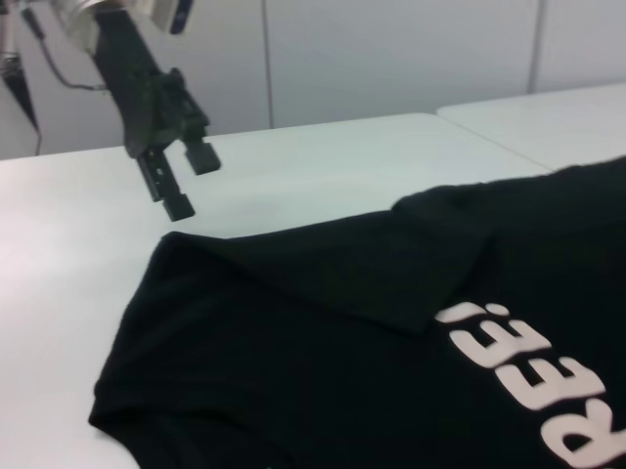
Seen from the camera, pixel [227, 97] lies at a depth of 829 mm.
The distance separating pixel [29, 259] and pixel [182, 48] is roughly 407 mm.
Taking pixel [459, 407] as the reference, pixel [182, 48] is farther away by 470 mm.
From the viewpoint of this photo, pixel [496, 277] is 430 mm away.
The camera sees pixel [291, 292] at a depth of 413 mm.
